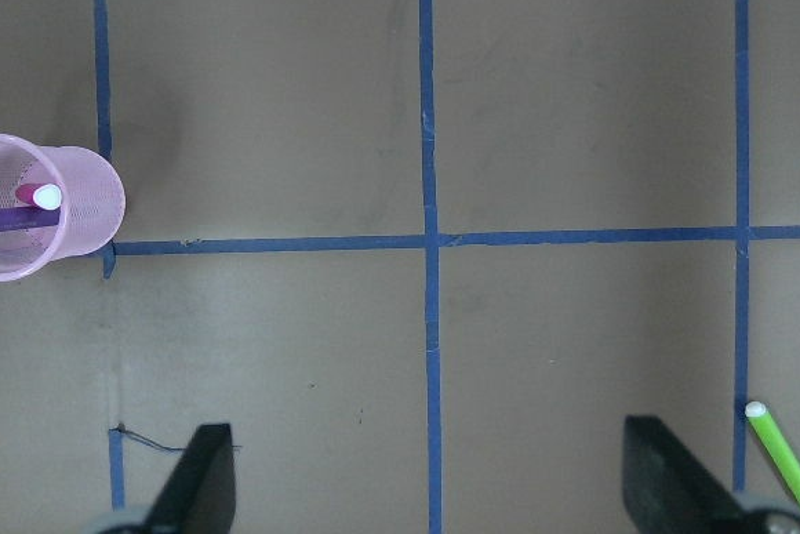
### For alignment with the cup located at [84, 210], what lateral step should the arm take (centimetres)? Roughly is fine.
20 cm left

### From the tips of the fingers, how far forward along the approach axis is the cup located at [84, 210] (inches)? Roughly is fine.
10 in

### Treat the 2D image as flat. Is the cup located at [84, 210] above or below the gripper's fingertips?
above

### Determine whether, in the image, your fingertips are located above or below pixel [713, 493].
above

